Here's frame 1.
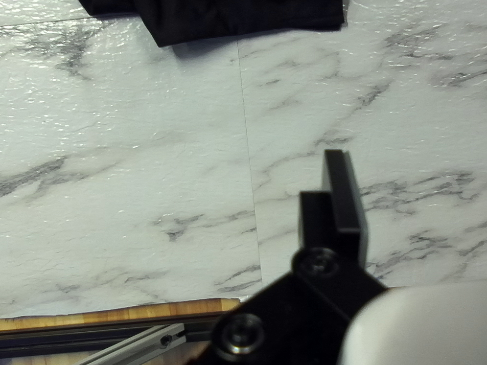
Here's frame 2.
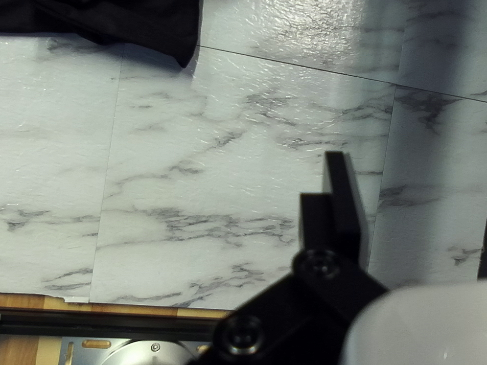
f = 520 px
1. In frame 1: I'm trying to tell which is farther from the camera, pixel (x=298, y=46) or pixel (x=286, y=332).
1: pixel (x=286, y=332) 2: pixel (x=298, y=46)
2
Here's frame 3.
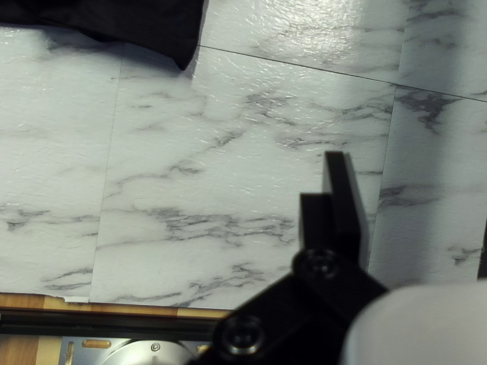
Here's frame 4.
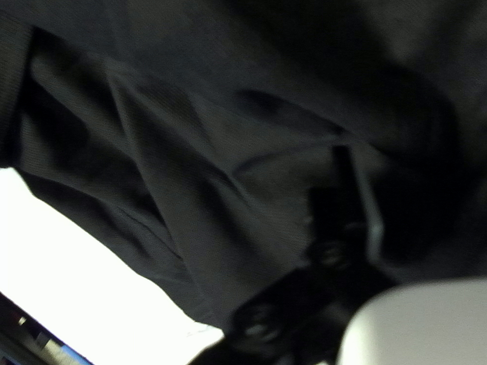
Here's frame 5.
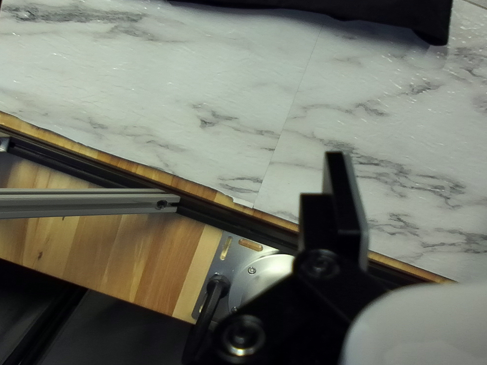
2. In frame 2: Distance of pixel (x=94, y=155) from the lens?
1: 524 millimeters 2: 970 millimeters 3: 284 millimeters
1
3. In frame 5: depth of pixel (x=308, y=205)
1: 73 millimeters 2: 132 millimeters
2
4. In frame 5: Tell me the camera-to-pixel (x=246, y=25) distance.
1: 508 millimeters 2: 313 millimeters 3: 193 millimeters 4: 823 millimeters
1
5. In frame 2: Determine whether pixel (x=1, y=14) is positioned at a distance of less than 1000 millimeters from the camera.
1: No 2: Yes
2
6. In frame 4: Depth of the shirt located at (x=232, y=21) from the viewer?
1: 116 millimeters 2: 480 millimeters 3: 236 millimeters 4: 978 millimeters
1
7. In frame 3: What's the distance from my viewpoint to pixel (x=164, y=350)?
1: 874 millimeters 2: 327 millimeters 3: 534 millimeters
3
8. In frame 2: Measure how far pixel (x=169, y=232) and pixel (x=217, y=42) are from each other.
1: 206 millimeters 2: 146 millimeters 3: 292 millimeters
1
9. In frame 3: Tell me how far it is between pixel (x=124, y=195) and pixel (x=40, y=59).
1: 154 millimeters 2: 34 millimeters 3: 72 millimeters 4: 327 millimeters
1
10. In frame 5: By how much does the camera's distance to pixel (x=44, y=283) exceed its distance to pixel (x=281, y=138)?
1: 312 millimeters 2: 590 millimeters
2
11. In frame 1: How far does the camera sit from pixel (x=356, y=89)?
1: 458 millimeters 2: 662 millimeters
1
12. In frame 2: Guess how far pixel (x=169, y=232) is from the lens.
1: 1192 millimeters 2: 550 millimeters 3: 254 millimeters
2
